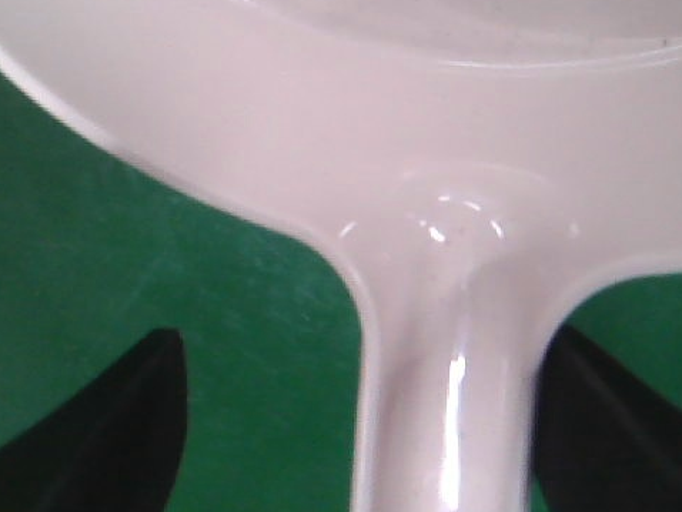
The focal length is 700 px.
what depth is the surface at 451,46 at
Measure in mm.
155 mm
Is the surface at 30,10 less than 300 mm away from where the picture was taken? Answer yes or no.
yes
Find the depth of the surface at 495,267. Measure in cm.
11.0 cm
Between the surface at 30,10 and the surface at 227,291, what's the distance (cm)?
10.4 cm
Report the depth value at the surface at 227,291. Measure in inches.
8.3 in
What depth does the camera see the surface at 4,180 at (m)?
0.210 m
